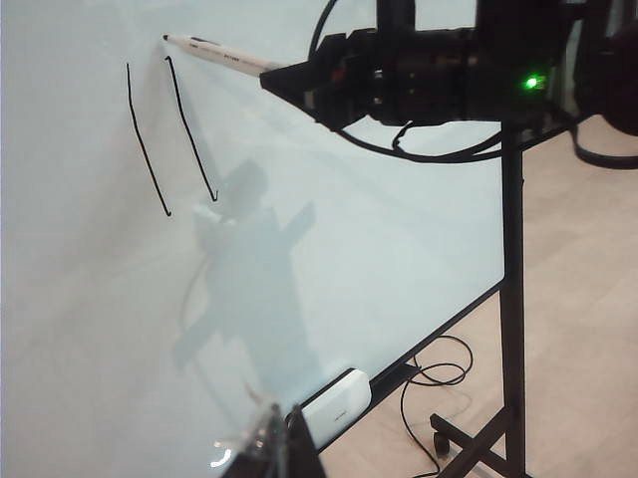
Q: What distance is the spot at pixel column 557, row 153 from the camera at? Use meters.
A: 3.30
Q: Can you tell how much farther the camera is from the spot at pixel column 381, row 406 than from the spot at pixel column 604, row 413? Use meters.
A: 0.20
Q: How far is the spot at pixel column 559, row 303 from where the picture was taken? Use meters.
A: 1.81
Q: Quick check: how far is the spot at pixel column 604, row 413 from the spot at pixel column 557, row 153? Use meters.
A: 2.44
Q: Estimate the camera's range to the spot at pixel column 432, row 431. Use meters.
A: 1.39
